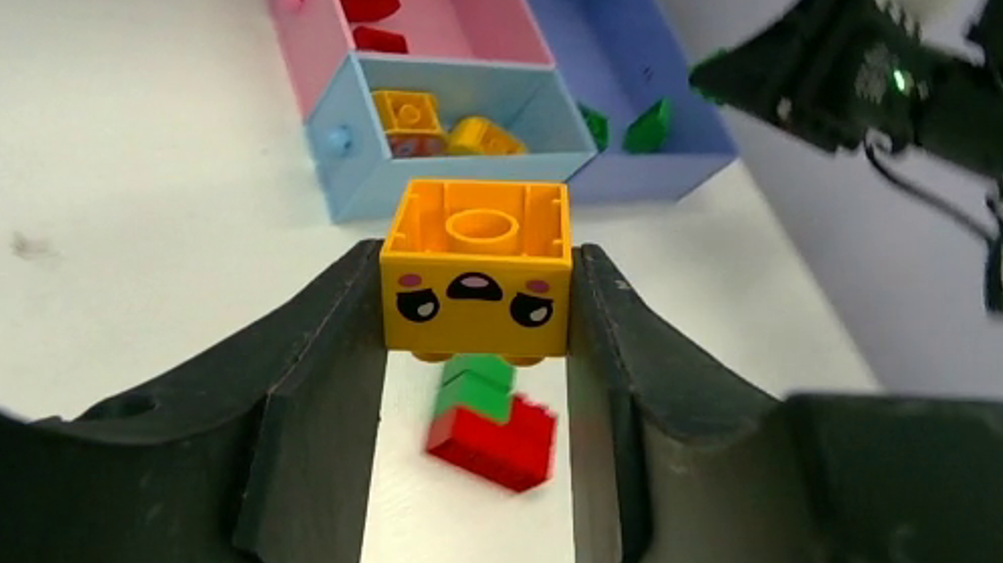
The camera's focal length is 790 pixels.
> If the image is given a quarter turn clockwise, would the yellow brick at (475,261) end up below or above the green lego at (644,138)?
above
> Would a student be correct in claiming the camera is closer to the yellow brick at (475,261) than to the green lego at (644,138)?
yes
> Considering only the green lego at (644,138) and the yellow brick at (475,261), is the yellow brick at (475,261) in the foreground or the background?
the foreground
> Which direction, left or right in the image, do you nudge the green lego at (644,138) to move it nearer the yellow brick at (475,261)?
left
